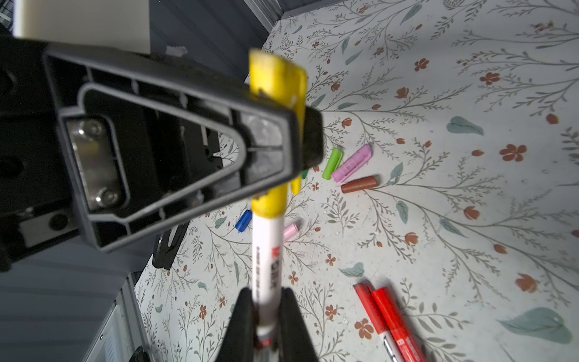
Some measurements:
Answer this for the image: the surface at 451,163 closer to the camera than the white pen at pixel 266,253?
no

